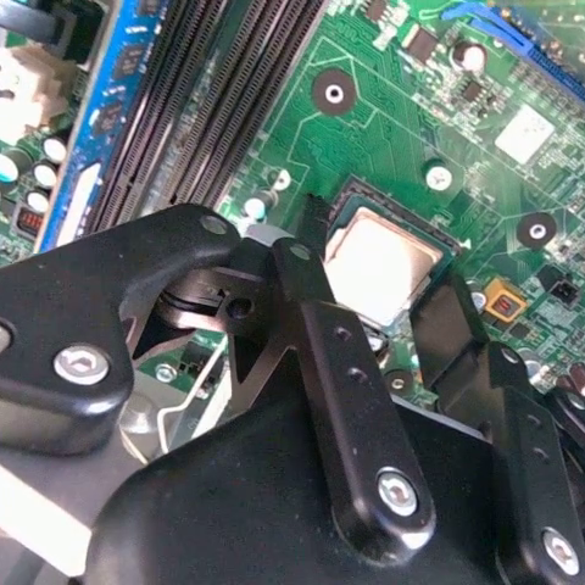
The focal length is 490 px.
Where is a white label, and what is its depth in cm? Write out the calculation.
Location: (529, 131)
Edges: (509, 123), (539, 147)
Size in the image = √((539 − 509)² + (147 − 123)²) = 38 px
True size ≈ 1.1 cm
Distance = focal length × true size ÷ size in the image = 490 × 1.1 ÷ 38 = 14.2 cm
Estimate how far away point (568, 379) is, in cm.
17.8
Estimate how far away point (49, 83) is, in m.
0.117
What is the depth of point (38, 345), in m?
0.064
